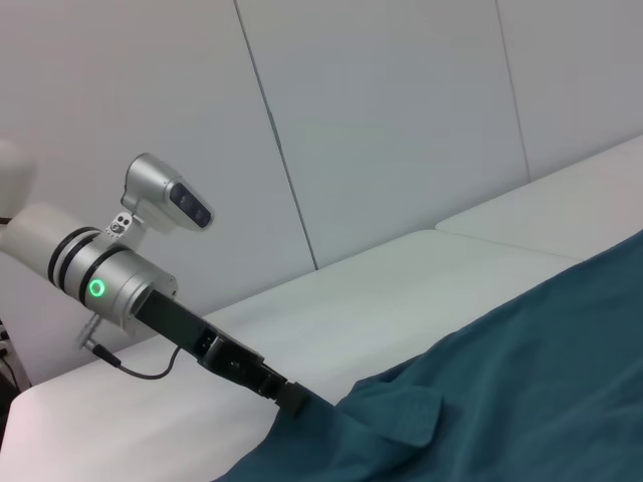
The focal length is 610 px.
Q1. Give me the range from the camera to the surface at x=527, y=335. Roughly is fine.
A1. about 50cm

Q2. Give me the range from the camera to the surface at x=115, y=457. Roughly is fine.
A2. about 53cm

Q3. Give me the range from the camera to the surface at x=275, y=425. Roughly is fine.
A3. about 46cm

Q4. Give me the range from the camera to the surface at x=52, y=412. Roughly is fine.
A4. about 66cm

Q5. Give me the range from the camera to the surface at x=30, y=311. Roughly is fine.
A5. about 76cm

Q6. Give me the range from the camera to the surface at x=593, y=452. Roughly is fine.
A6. about 35cm

